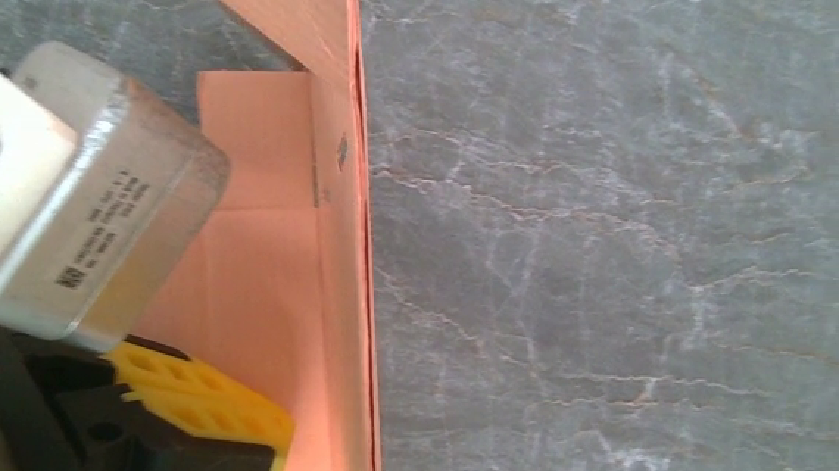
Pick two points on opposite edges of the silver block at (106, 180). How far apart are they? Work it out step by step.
Physical size ≈ 4.6 cm
Edge pixels: (67, 342), (131, 80)
Size in the image = √((131 − 67)² + (342 − 80)²) = 270 px
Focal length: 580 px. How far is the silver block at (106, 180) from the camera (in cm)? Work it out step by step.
Depth = focal length × physical size / size in the image = 580 × 4.6 / 270 = 9.9 cm
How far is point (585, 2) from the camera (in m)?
0.235
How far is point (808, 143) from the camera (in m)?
0.256
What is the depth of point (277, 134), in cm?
20.0
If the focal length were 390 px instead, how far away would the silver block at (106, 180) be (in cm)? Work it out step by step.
Depth = focal length × physical size / size in the image = 390 × 4.6 / 270 = 6.6 cm
